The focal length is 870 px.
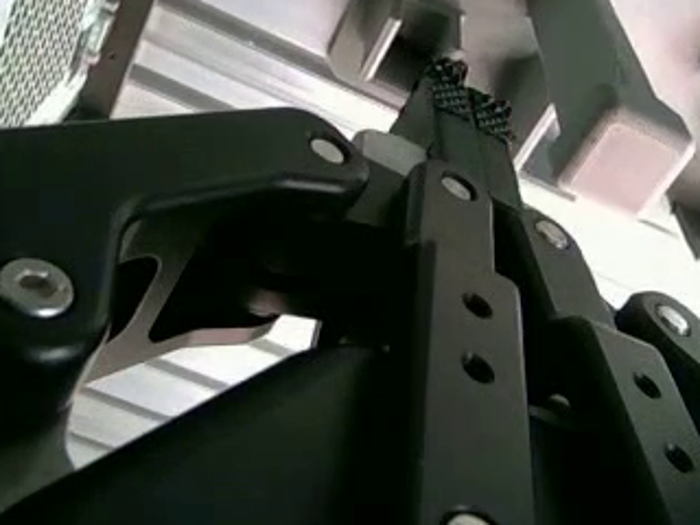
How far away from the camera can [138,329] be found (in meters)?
0.101

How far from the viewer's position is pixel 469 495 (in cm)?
7.0

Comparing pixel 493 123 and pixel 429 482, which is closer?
pixel 429 482

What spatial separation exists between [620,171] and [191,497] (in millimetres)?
180

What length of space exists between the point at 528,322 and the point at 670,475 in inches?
1.26

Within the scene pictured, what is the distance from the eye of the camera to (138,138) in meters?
0.098

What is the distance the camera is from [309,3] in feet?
1.147

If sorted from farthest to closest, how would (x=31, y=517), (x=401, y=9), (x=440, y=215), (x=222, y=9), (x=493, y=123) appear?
1. (x=222, y=9)
2. (x=401, y=9)
3. (x=493, y=123)
4. (x=440, y=215)
5. (x=31, y=517)

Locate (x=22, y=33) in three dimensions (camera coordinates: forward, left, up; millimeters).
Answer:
(231, 88, 61)

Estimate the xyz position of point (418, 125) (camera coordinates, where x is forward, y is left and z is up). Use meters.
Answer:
(0.149, -0.012, 0.024)

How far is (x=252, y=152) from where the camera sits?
10.5cm

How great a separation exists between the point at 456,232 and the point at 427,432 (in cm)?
4.0

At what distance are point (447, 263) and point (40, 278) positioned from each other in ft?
0.144

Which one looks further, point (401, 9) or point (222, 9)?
point (222, 9)

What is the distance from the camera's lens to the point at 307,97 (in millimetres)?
376

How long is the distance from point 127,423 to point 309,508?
0.447 m

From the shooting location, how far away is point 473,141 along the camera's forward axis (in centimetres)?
14.4

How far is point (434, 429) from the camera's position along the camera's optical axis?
2.93 inches

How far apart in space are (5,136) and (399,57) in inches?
10.28

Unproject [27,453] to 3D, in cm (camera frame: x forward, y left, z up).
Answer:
(7.5, 2.7, -1.6)

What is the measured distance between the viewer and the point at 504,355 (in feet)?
0.290

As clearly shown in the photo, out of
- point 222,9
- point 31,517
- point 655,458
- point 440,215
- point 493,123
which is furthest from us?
point 222,9

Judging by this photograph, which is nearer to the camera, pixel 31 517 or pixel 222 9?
pixel 31 517
